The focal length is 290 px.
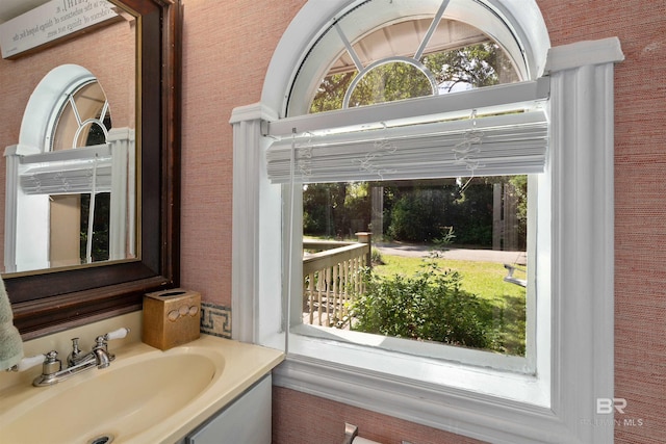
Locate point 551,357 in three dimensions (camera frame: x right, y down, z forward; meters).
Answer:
(0.53, 0.33, 0.71)

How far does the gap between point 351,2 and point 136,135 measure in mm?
885

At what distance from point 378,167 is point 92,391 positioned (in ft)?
3.38

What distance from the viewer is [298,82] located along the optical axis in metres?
1.15

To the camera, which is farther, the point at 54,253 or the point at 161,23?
the point at 161,23

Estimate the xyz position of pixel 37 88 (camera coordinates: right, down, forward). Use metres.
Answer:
(-0.88, -0.40, 0.87)

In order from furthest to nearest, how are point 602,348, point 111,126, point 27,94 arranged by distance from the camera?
point 111,126
point 27,94
point 602,348

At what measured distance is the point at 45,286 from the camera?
2.68 feet

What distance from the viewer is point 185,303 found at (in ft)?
3.38

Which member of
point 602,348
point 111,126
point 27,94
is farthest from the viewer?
point 111,126

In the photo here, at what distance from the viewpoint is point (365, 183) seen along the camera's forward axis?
1.06 metres

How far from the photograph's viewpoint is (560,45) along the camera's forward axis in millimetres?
713

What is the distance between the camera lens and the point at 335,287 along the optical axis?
1158mm

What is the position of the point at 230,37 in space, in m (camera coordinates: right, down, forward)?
(-0.38, -0.69, 1.09)

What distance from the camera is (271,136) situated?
1.08 meters

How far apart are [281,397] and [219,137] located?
0.96 metres

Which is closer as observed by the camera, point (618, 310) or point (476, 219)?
point (618, 310)

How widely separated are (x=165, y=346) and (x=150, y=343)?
3.1 inches

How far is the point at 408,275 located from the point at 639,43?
81 centimetres

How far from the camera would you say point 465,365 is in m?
0.92

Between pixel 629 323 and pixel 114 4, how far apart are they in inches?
68.8

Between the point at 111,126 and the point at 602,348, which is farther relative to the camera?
the point at 111,126

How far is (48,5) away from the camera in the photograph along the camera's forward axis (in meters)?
0.91
